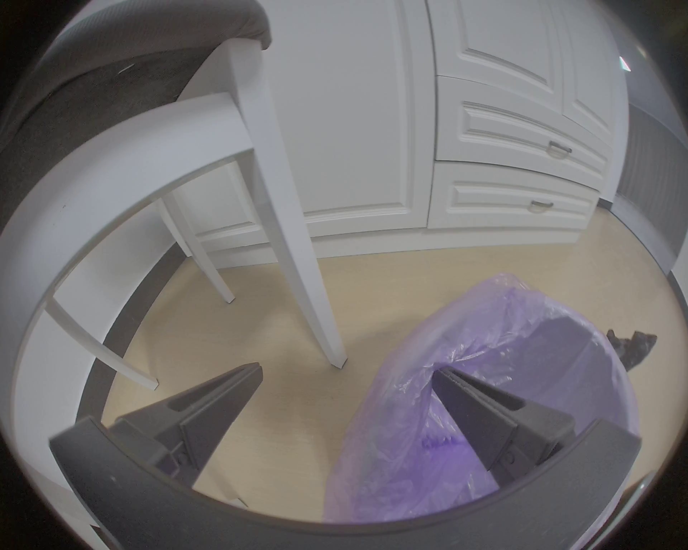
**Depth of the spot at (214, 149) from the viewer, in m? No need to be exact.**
0.07

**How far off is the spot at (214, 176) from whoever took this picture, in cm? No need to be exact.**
37

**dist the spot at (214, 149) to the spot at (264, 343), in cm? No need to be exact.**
39

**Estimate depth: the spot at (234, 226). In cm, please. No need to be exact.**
48

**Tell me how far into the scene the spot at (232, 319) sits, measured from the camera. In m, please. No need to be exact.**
0.44

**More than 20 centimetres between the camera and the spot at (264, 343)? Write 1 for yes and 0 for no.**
1

